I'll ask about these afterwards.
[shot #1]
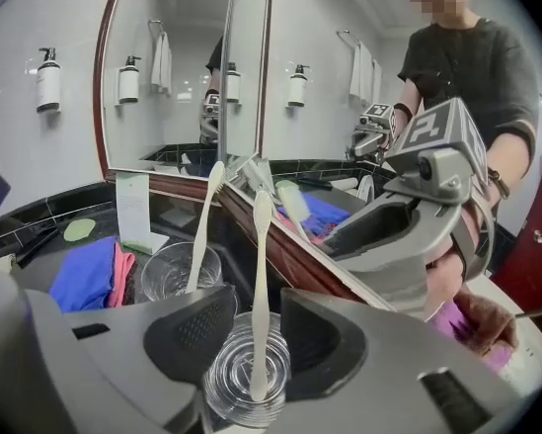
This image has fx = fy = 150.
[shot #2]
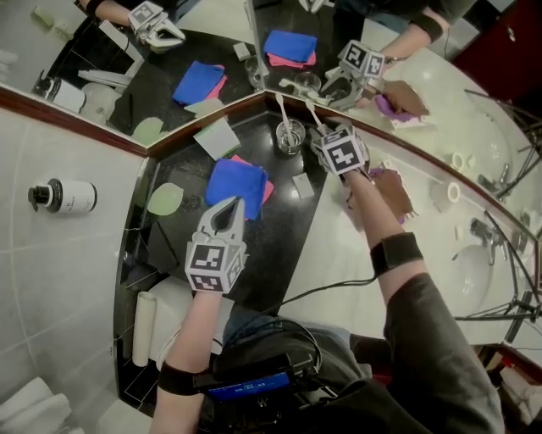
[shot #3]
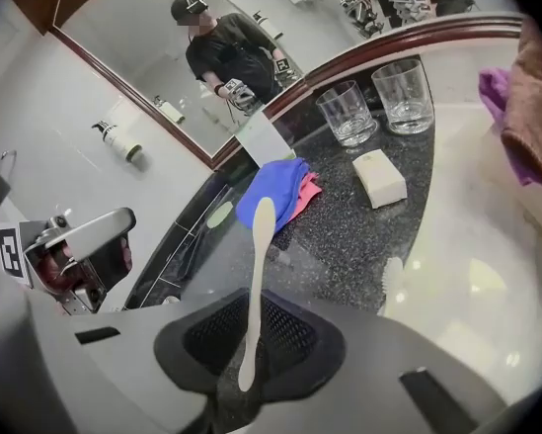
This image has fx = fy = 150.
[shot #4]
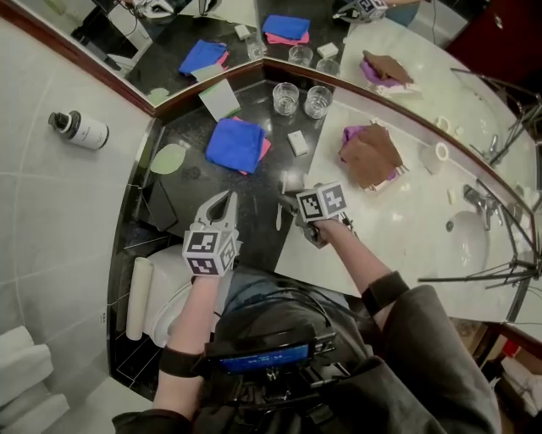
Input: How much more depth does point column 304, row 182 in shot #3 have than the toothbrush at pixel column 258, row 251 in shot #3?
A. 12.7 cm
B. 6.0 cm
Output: A.
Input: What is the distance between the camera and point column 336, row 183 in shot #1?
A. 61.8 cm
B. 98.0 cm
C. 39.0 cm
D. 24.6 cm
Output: B.
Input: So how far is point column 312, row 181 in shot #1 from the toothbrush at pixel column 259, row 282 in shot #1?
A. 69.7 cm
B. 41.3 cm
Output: A.
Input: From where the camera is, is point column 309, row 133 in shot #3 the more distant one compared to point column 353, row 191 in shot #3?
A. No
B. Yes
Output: B.
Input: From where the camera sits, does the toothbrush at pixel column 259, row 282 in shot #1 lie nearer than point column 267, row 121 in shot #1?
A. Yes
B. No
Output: A.
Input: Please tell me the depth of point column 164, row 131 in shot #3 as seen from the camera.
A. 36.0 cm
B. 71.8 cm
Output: A.
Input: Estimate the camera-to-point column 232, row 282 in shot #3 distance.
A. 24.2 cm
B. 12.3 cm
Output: A.
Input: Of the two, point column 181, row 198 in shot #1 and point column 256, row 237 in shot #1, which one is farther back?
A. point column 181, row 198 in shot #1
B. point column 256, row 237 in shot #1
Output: A.
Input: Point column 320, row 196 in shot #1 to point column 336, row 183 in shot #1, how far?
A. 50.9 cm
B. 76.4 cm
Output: A.
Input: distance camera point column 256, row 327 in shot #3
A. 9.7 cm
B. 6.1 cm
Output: A.
